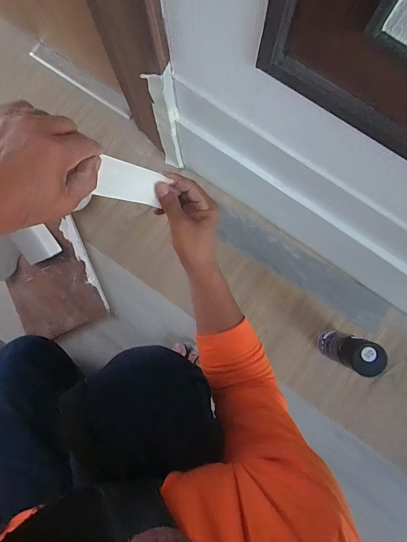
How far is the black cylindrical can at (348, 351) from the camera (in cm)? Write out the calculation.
Endpoints: (320, 335), (386, 368)
Actual size ~ 14.9 cm
Size in the image = sqrt((386 - 320)**2 + (368 - 335)**2) = 74 px
Focal length ~ 300 px
Depth = focal length * actual size / size in the image = 300 * 14.9 / 74 = 60.4 cm
